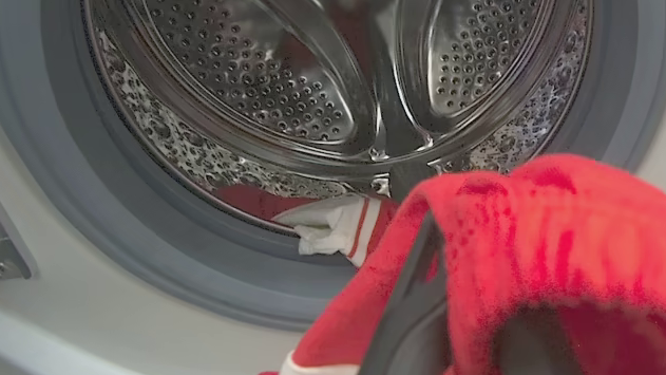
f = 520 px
In camera coordinates, the surface at (421, 154) has a depth of 0.34m.
The surface at (67, 228) lies at roughly 0.28m from the camera.
The distance separating the surface at (559, 122) and the surface at (421, 154) is roughly 0.09m.
The camera sees the surface at (264, 313) at a depth of 0.31m.
